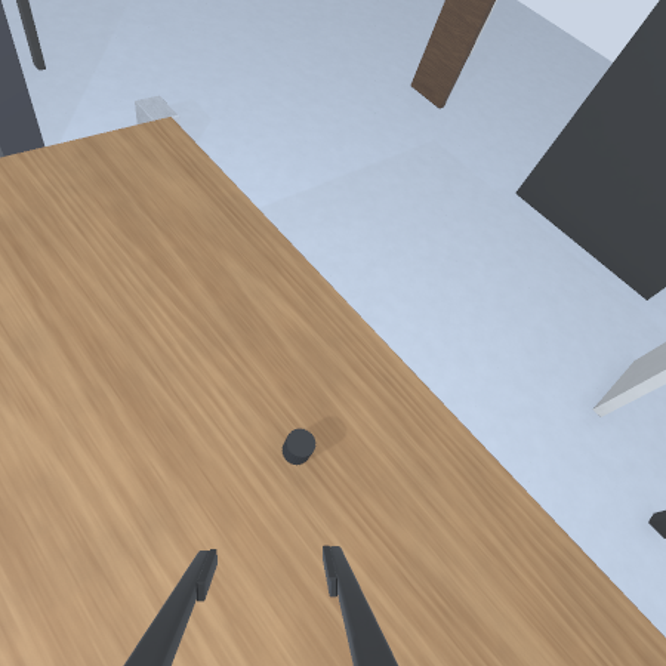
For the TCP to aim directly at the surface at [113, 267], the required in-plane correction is 6.6 inches to the left and 6.2 inches up.
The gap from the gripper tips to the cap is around 9.1 inches.
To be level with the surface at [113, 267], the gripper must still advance 12.3 inches.
